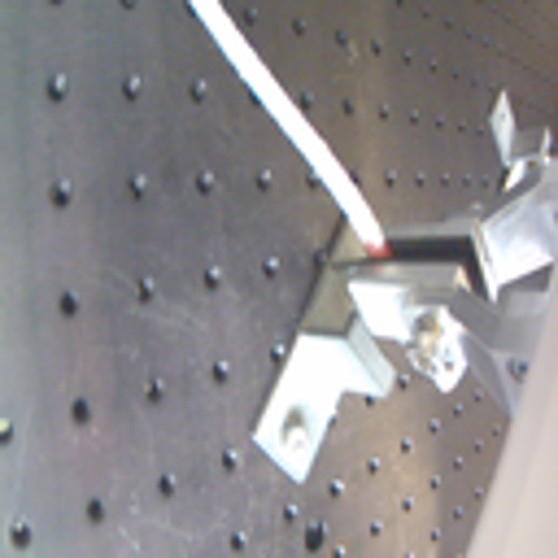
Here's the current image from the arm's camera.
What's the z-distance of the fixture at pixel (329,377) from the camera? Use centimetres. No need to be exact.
about 18cm

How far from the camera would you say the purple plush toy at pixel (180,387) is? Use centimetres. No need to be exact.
not found

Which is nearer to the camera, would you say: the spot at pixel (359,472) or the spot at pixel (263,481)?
the spot at pixel (263,481)

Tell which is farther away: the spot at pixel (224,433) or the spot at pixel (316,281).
the spot at pixel (316,281)

